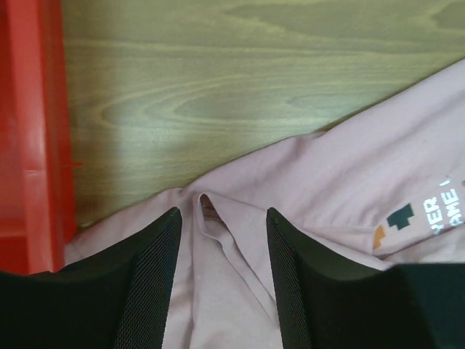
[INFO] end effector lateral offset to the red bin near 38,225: left 9.7 centimeters
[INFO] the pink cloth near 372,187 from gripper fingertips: 17.0 centimeters
